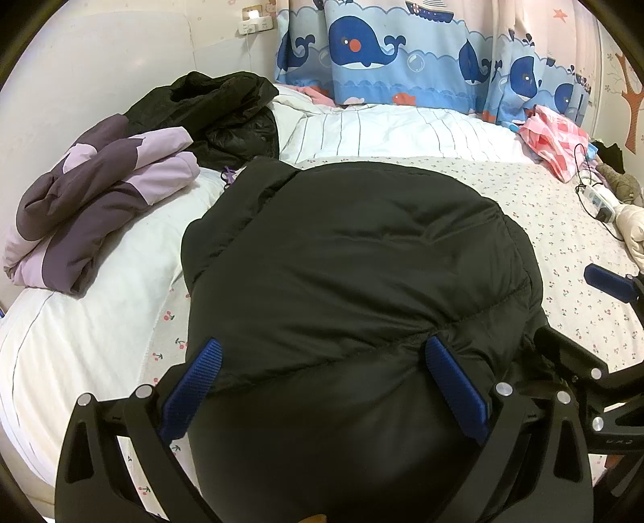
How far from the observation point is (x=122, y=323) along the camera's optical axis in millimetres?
195

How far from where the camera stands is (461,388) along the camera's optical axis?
0.070 metres

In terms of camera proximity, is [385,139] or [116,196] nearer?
[116,196]

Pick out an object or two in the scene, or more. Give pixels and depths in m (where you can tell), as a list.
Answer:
- black puffer jacket [354, 265]: 0.119 m
- power strip [600, 200]
- folded purple jacket [100, 193]
- cherry-print bed sheet [563, 225]
- white striped duvet [403, 132]: 0.603 m
- whale curtain [381, 52]

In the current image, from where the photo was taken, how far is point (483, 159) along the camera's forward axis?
55.2 centimetres

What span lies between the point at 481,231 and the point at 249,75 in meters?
0.581

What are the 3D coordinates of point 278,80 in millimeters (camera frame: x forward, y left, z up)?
(720, 163, 710)

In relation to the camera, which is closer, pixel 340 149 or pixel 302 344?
pixel 302 344

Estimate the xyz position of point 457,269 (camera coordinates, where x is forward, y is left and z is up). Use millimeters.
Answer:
(118, -71, 0)

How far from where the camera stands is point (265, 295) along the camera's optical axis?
0.118m

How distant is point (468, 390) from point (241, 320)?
10.4 cm

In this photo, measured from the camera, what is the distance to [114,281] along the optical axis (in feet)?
0.694

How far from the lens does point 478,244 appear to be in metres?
0.127

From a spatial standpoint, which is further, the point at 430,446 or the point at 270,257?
the point at 270,257

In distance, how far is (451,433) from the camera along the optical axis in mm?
72

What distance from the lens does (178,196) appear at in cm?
34.1

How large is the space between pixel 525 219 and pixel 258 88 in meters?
0.659

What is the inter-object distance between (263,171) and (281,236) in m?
0.092
